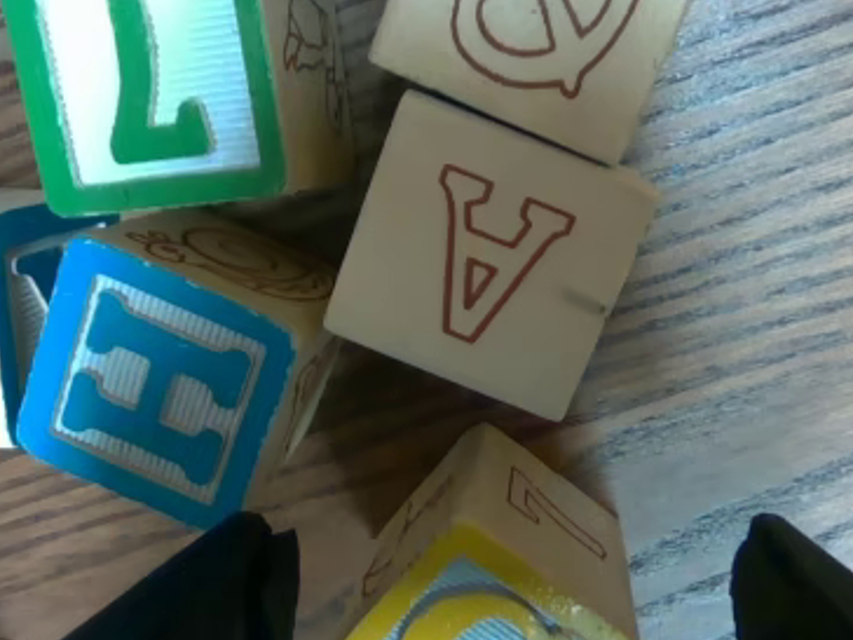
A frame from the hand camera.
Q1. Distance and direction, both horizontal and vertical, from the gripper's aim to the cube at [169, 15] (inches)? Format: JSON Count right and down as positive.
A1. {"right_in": -1.3, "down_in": -2.5}

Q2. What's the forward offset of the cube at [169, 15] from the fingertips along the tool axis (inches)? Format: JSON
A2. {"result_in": 0.6}

